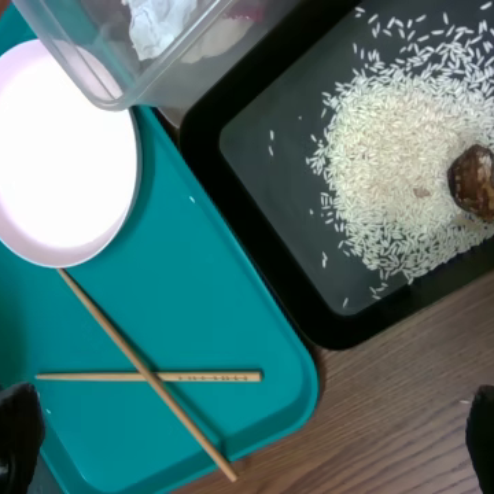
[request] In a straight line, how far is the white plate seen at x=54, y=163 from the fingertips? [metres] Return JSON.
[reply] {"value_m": 0.356}
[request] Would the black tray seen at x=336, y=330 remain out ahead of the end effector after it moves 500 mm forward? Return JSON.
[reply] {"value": false}
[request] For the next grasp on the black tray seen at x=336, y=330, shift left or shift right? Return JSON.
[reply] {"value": "right"}
